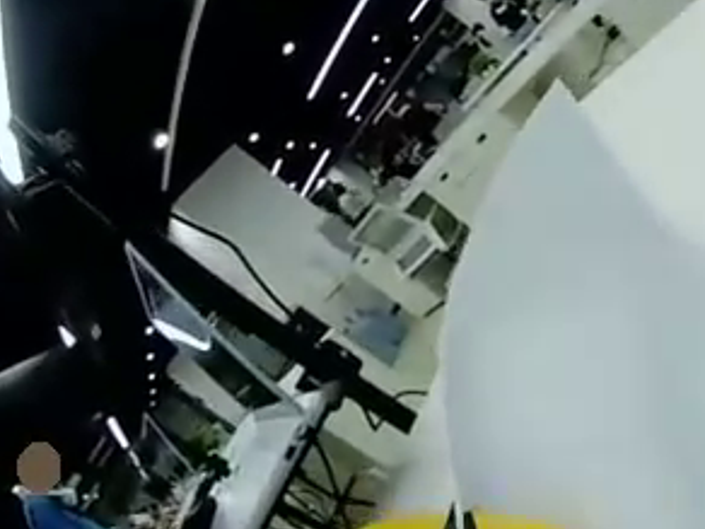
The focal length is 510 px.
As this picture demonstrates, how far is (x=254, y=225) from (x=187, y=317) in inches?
166.55

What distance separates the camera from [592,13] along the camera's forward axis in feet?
6.225

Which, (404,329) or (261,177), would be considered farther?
(261,177)

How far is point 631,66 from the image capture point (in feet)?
2.563

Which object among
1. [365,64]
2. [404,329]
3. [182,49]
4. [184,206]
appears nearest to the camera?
[182,49]

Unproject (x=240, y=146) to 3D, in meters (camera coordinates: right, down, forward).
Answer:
(-1.221, -1.252, 5.268)

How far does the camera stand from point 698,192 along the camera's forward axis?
348 millimetres

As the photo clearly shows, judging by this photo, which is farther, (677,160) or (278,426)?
(278,426)

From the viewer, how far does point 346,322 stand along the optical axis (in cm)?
423.7

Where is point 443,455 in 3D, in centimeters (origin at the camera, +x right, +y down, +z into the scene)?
(8.5, 18.8, 47.3)

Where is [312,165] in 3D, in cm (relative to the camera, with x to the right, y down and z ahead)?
(-45.1, -107.4, 549.8)

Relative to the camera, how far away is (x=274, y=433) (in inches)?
22.36

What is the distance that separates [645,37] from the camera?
1805mm

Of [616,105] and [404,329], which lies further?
[404,329]

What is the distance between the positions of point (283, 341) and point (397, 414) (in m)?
0.182

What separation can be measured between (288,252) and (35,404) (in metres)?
3.218

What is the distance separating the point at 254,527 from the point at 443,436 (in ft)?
0.712

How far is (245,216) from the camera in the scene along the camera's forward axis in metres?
4.683

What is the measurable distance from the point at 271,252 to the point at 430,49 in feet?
9.314

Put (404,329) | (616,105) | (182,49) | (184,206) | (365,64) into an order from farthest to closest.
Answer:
1. (365,64)
2. (184,206)
3. (404,329)
4. (182,49)
5. (616,105)

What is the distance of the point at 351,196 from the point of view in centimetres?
532.4

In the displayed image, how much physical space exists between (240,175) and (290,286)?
133.6 centimetres

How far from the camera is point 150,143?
399.0cm
